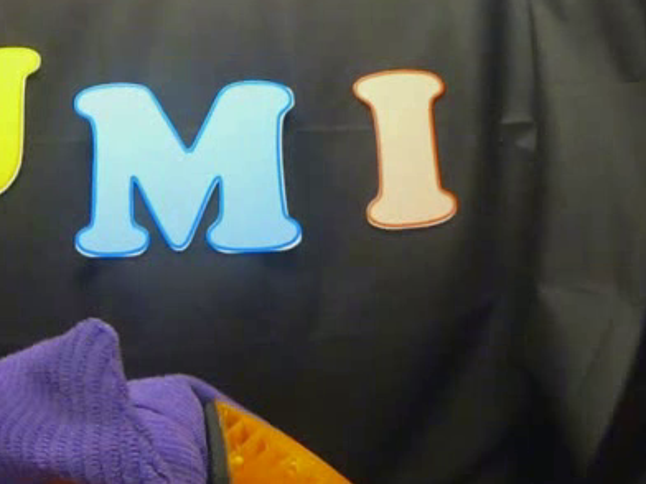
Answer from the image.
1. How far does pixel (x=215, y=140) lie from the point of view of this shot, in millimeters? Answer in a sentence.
Along the camera's viewing axis, pixel (x=215, y=140) is 814 mm out.
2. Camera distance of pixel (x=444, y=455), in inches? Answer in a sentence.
Pixel (x=444, y=455) sits 41.5 in from the camera.
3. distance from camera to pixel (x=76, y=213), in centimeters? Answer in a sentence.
The distance between the lens and pixel (x=76, y=213) is 77.8 cm.
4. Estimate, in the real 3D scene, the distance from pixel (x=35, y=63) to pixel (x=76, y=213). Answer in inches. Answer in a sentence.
The estimated distance from pixel (x=76, y=213) to pixel (x=35, y=63) is 12.0 in.
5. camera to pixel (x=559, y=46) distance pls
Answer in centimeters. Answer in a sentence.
From the viewpoint of this photo, pixel (x=559, y=46) is 83.4 cm away.
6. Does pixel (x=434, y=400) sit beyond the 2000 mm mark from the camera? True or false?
false
